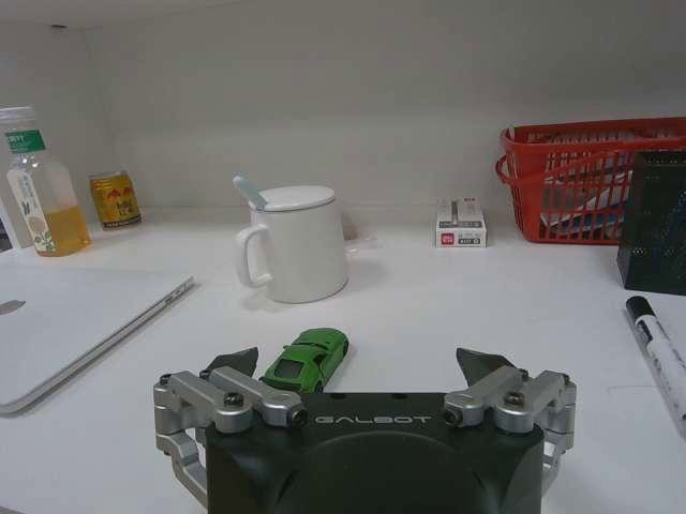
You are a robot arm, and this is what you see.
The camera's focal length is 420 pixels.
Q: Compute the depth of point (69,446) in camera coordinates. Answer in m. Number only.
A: 0.26
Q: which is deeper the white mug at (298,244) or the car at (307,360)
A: white mug
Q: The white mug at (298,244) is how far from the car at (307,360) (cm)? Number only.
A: 13
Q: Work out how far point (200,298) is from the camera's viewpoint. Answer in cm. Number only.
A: 44
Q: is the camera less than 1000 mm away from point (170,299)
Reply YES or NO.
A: YES
